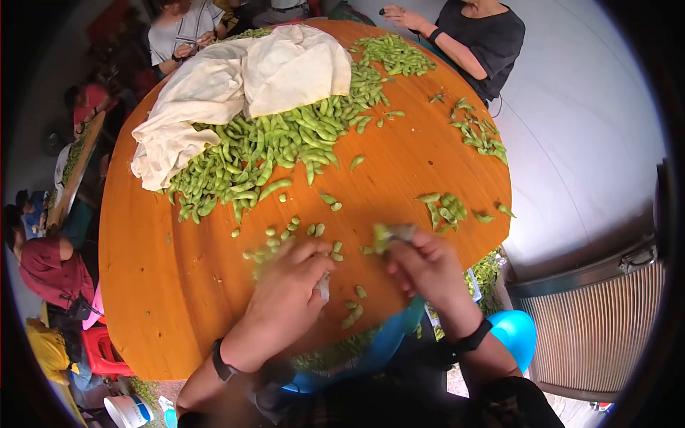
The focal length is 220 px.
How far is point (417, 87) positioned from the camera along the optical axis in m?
0.444

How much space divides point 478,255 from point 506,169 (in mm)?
213

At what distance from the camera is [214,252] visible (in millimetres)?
320

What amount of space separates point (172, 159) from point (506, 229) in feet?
2.066

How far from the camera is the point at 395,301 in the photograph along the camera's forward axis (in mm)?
285

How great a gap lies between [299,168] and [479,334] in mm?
374

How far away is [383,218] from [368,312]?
142 mm

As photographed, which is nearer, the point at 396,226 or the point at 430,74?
the point at 396,226

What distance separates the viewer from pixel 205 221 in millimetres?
337

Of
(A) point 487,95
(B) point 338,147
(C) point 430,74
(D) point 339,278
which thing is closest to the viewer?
(D) point 339,278

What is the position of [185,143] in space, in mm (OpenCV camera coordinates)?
(-263, -121, 297)

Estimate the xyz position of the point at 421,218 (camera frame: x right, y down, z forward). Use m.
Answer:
(0.131, 0.007, 0.328)

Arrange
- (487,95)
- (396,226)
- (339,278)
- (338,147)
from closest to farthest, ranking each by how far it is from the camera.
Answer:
(396,226) → (339,278) → (338,147) → (487,95)

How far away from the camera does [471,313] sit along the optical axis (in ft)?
0.678

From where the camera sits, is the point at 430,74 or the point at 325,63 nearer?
the point at 325,63

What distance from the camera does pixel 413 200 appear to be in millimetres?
339

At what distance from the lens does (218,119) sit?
1.002 feet

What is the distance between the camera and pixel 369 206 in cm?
33.9

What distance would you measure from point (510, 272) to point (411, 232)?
4.282 feet

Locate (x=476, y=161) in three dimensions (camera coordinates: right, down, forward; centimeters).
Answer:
(27.5, -10.4, 36.5)

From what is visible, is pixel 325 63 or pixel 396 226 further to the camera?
pixel 325 63

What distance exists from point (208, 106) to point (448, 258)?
41.0 cm

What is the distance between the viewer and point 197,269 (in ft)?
1.010
